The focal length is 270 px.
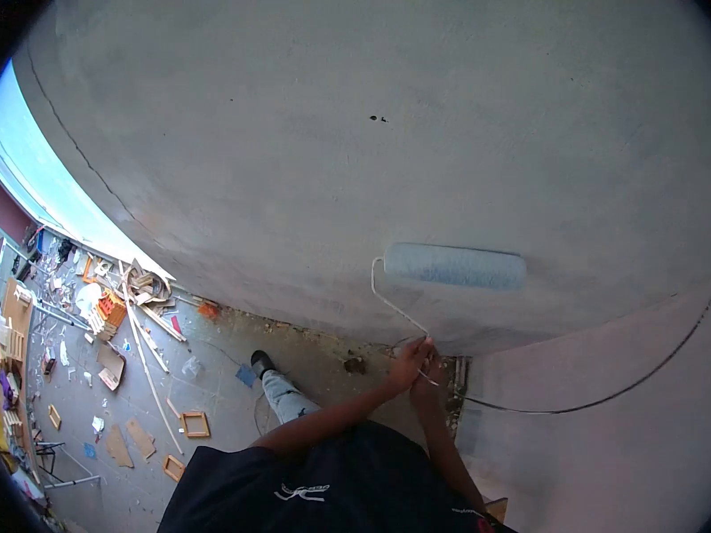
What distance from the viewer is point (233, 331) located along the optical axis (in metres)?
1.369

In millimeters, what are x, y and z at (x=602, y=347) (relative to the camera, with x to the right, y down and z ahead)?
(666, 223, 486)

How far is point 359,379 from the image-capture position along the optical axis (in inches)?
52.67

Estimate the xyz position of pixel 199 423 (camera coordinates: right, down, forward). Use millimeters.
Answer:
(-855, 836, 1110)

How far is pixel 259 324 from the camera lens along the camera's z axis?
56.25 inches

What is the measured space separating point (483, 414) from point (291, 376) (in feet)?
3.279

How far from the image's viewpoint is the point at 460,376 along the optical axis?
1429 mm

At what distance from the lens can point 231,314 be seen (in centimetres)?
140.6

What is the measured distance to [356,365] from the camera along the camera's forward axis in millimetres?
1374

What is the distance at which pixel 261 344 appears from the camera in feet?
4.485

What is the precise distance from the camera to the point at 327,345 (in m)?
1.411

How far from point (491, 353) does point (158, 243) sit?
4.895ft

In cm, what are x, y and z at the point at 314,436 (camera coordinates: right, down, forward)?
(-8.1, 31.5, 43.2)

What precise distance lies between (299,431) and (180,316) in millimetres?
1311

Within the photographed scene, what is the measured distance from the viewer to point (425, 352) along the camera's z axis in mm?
481
